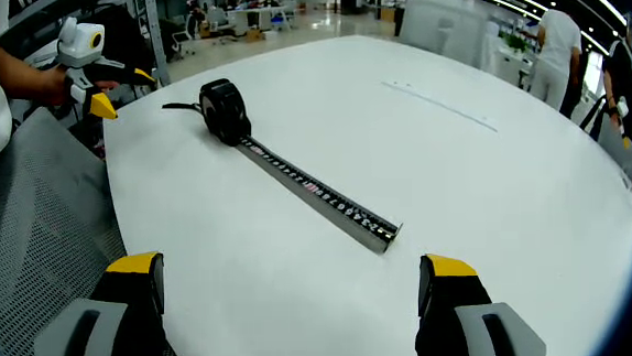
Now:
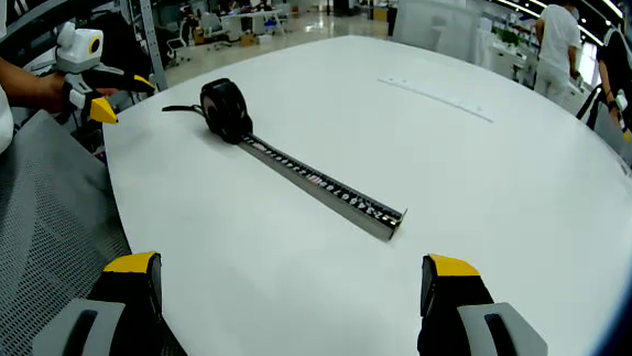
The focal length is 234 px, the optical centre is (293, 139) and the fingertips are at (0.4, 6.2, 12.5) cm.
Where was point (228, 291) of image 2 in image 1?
[221, 295]
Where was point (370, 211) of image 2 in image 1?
[365, 222]
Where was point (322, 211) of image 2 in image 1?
[317, 219]
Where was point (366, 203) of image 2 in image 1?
[361, 214]
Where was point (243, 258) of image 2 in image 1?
[237, 263]
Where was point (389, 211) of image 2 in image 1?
[385, 224]
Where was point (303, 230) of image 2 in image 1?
[296, 239]
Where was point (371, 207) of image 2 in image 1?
[367, 219]
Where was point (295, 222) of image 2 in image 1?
[289, 230]
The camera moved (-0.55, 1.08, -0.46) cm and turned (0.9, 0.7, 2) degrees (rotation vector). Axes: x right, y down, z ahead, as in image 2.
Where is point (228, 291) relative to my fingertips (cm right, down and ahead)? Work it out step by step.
Match in image 1: (221, 295)
Lens distortion: too large to triangulate
Depth ≈ 15.6 cm
Right of the camera ≈ -5.3 cm
Down from the camera ≈ 12.4 cm
Offset = (right, down, depth) - fingertips = (-5.3, 12.4, 15.6) - (0.4, 6.2, 12.5) = (-5.7, 6.2, 3.1) cm
Would the fingertips close on that exact spot? no
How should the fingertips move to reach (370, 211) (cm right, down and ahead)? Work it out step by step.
Match in image 1: (365, 222)
Lens distortion: too large to triangulate
Depth ≈ 20.6 cm
Right of the camera ≈ 7.3 cm
Down from the camera ≈ 6.8 cm
Offset = (right, down, depth) - fingertips = (7.3, 6.8, 20.6) - (0.4, 6.2, 12.5) = (6.9, 0.6, 8.1) cm
Would the fingertips close on that exact spot? no
